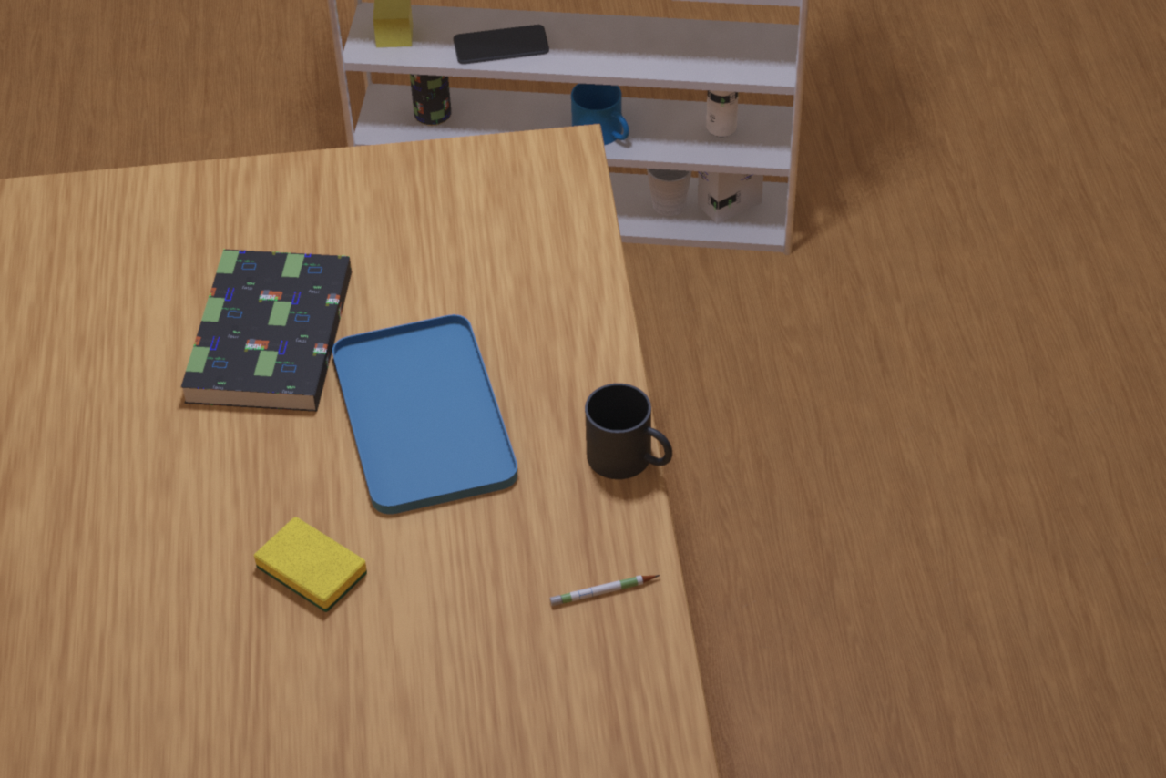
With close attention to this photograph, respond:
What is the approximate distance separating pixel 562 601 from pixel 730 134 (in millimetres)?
1422

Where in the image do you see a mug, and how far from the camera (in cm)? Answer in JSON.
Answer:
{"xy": [621, 432], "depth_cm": 245.5}

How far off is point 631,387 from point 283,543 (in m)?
0.452

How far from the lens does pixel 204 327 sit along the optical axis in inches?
104.88

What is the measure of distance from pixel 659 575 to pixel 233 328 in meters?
0.659

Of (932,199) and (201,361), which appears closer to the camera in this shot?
(201,361)

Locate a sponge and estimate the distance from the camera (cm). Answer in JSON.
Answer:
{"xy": [311, 564], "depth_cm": 241.2}

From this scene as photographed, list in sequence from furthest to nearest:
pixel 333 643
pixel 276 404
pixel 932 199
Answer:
1. pixel 932 199
2. pixel 276 404
3. pixel 333 643

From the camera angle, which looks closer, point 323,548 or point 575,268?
point 323,548

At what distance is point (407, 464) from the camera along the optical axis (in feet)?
8.328

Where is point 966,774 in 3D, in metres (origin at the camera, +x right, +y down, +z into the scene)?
(0.546, 0.550, 2.971)

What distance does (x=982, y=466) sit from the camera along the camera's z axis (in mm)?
3353

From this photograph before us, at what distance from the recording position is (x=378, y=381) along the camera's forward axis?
263.2 centimetres

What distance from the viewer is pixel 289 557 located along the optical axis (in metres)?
2.419

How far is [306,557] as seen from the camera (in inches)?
95.23

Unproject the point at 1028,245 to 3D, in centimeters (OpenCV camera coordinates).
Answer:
(79.1, -25.4, 369.3)

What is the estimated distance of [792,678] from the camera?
121.57 inches

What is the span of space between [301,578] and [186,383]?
13.59 inches

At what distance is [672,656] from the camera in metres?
2.343
